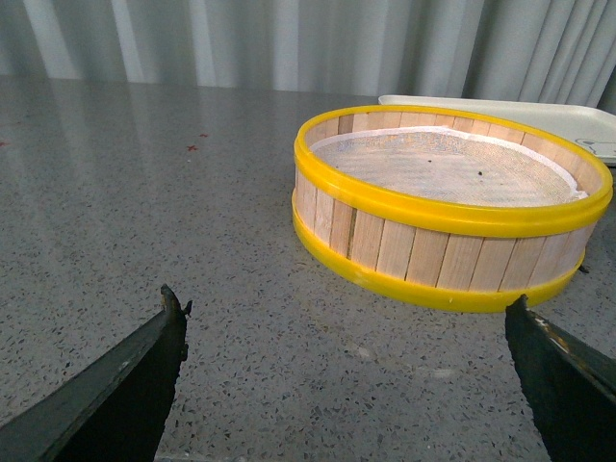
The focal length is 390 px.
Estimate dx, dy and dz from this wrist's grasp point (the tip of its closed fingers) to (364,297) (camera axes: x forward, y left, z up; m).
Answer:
(0.129, -0.025, -0.015)

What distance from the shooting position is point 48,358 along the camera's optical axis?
0.604 ft

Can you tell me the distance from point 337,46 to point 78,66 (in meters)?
0.49

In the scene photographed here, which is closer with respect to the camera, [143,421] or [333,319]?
[143,421]

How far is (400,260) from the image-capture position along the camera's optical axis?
218 mm

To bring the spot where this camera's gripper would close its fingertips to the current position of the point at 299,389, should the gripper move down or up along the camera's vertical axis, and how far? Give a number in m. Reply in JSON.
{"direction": "down", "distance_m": 0.049}

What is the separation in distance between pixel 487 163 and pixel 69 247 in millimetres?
349

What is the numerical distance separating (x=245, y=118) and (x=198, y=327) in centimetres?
41.8

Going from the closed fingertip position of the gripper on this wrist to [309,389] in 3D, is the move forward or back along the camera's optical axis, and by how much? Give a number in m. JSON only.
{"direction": "forward", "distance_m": 0.074}

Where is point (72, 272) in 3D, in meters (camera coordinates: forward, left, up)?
(0.240, 0.148, -0.023)

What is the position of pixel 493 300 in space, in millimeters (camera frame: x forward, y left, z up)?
(219, -107, -37)

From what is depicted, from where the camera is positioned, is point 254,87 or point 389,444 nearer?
point 389,444

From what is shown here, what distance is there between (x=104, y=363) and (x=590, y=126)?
754 mm

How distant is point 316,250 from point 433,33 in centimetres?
59.8

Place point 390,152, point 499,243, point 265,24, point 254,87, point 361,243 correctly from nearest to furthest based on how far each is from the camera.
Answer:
1. point 499,243
2. point 361,243
3. point 390,152
4. point 265,24
5. point 254,87

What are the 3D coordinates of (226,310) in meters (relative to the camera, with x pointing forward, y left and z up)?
(0.217, 0.046, -0.042)

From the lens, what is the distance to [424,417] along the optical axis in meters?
0.17

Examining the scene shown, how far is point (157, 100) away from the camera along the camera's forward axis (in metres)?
0.63

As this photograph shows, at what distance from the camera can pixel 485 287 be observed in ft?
0.71

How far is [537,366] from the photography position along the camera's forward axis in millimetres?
87

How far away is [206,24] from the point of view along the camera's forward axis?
0.67 meters

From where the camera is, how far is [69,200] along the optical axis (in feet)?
1.05

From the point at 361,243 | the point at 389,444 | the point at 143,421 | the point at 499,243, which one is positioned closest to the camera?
the point at 143,421

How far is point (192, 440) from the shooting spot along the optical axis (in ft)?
0.51

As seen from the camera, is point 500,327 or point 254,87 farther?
point 254,87

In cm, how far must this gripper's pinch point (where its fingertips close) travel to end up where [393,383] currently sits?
9.7

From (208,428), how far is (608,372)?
14.1 cm
